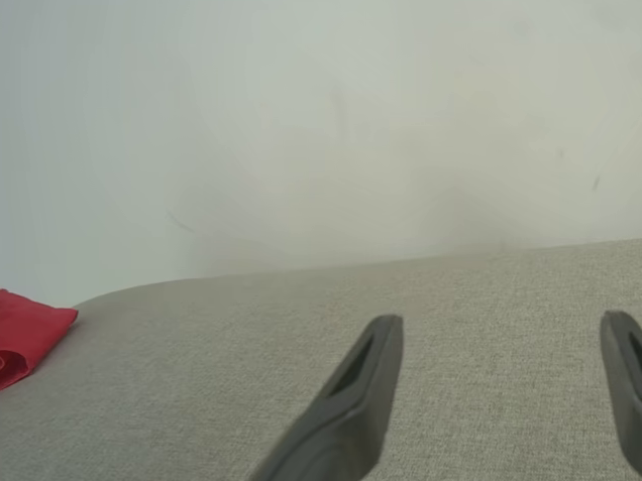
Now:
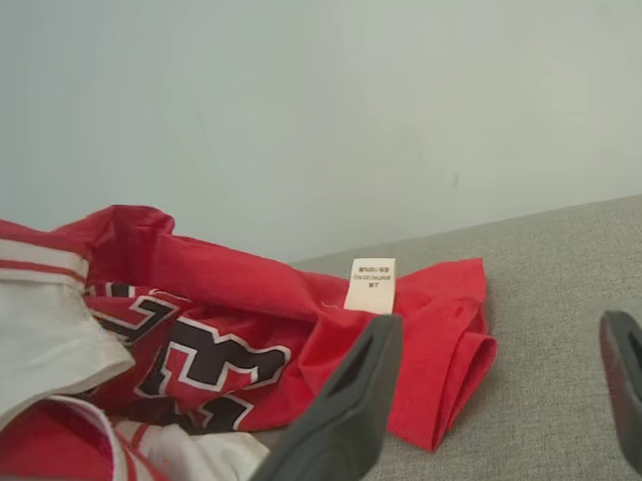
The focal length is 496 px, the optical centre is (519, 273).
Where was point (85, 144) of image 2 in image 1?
[226, 118]
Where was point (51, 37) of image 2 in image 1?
[204, 8]
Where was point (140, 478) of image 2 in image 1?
out of view
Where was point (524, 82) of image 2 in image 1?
out of view
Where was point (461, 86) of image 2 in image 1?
[619, 78]
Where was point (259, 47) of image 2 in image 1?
[406, 26]
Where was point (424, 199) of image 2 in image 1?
[558, 201]
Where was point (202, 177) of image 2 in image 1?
[333, 160]
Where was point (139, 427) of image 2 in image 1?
hidden
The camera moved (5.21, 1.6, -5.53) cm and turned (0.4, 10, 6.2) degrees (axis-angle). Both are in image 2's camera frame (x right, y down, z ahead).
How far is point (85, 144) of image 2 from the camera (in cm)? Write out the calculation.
In image 1: (226, 118)
Lens distortion: too large to triangulate
Estimated depth ≈ 54.0 cm
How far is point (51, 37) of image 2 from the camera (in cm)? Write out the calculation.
In image 1: (204, 8)
Lens distortion: too large to triangulate
Estimated depth ≈ 48.7 cm
